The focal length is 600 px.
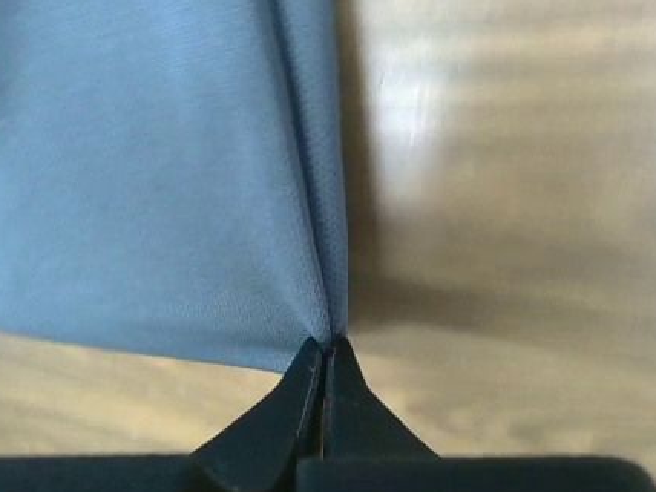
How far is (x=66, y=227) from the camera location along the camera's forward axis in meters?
0.17

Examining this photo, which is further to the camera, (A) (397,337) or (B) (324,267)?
(A) (397,337)

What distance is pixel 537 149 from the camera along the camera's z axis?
121mm

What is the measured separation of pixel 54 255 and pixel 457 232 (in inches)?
4.39

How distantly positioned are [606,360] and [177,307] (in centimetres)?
10.9

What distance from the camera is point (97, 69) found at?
13.9 cm

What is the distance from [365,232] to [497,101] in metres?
0.04

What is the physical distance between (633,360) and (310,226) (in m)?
0.08

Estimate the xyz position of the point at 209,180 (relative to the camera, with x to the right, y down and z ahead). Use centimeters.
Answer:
(-2.7, -1.5, 13.9)

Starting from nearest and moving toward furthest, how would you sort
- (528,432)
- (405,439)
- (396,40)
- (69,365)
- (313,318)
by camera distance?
(405,439), (396,40), (313,318), (528,432), (69,365)

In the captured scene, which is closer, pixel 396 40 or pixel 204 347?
pixel 396 40

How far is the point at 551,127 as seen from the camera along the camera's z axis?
0.12 m

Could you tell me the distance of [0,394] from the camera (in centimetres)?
26.8

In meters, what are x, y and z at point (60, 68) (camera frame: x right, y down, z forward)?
(-0.062, -0.041, 0.144)

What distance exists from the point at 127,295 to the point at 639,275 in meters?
0.13

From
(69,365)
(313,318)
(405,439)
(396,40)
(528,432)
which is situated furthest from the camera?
(69,365)

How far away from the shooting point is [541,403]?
15.5 centimetres

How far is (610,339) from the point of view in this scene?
0.14 meters

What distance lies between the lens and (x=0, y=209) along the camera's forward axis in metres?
0.17

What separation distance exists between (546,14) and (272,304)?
8.6cm

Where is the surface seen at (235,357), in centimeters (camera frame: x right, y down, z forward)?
(-2.5, 3.0, 16.3)

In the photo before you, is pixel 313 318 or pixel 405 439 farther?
pixel 313 318

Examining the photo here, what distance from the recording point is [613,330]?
0.14 metres
